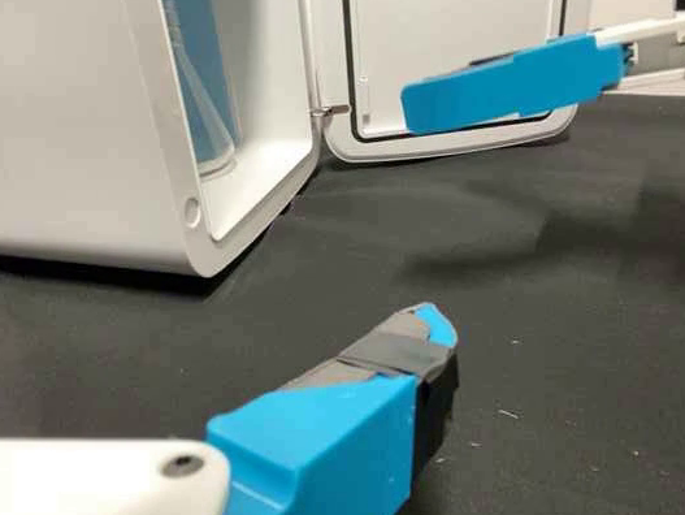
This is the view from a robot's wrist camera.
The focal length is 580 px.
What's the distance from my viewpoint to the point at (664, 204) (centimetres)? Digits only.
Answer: 47.7
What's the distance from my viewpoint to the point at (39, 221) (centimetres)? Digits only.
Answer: 39.7
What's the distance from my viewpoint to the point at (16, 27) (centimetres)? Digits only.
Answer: 33.0
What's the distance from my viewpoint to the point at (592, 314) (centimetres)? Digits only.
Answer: 34.9
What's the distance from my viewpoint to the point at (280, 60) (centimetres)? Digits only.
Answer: 55.0
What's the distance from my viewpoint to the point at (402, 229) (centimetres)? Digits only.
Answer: 47.1
